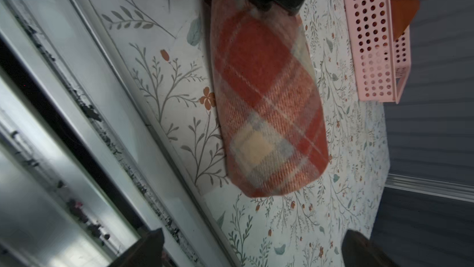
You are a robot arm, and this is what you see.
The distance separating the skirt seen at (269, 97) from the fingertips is 9 centimetres.
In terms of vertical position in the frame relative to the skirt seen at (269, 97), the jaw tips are further down.
